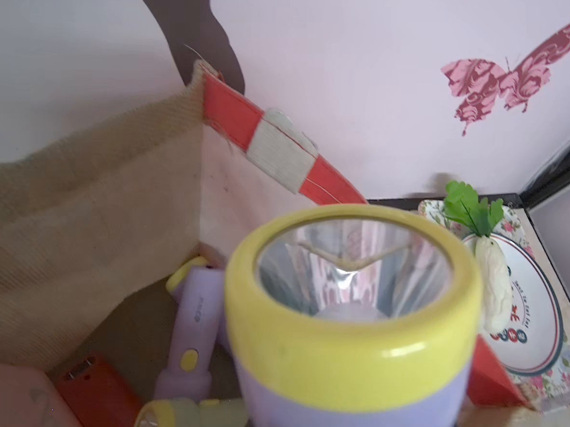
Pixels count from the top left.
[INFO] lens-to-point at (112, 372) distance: 298 mm
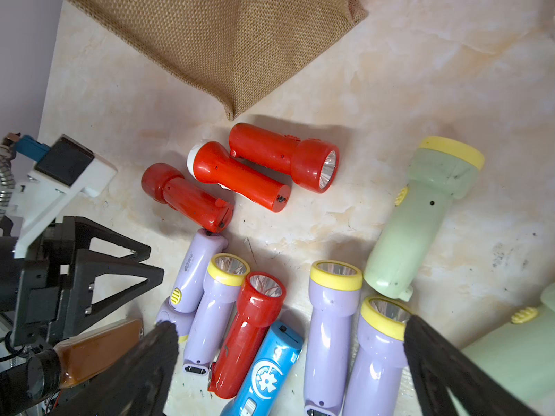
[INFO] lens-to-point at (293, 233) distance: 259 mm
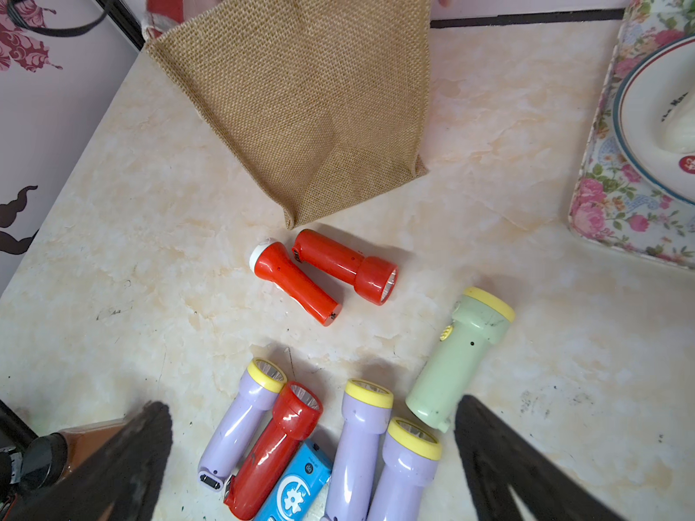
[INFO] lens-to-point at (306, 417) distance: 283 mm
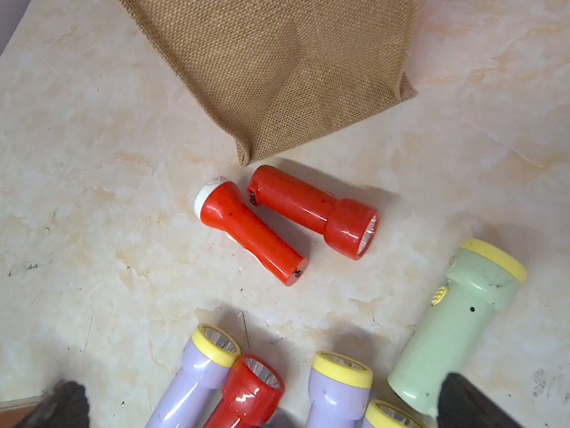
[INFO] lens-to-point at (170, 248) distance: 391 mm
